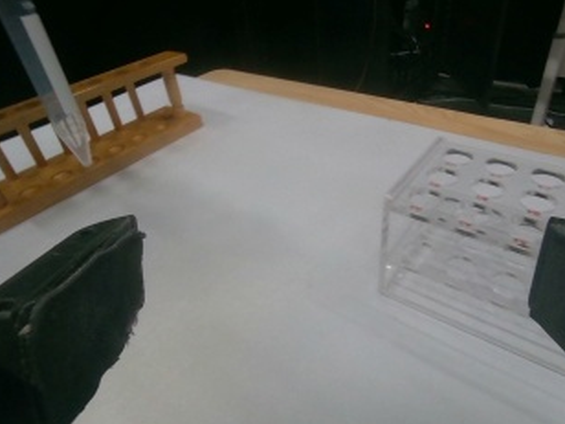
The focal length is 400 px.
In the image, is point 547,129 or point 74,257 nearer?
point 74,257

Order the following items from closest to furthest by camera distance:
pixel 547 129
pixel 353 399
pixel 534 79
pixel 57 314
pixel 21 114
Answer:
pixel 57 314 → pixel 353 399 → pixel 21 114 → pixel 547 129 → pixel 534 79

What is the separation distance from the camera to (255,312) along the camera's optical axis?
24.8 cm

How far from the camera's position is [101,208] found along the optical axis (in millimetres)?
363

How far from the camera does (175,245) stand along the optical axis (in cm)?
31.0

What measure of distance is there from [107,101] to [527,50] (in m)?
2.030

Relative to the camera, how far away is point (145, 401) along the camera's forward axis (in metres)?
0.211

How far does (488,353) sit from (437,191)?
0.294ft

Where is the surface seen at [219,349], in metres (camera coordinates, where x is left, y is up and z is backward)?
(0.036, -0.079, -0.231)

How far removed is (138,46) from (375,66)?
0.871 metres

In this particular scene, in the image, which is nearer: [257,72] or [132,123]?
[132,123]

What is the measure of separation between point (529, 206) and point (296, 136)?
0.900ft

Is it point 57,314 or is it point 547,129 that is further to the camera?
point 547,129

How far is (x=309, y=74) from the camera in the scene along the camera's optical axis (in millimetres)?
1622

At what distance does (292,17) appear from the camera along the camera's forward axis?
1503mm

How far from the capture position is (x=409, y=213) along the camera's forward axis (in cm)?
20.0

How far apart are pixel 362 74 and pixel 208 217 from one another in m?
1.378

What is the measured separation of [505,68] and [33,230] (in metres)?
2.153

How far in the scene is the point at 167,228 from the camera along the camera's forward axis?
328 mm

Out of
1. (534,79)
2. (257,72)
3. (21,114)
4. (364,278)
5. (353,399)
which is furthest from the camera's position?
(534,79)

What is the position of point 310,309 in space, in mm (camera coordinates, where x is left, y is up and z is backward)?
(-18, -60, -245)

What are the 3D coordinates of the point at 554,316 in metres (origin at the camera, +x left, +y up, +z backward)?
(-0.057, -0.022, -0.081)

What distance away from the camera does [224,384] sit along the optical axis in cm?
21.3
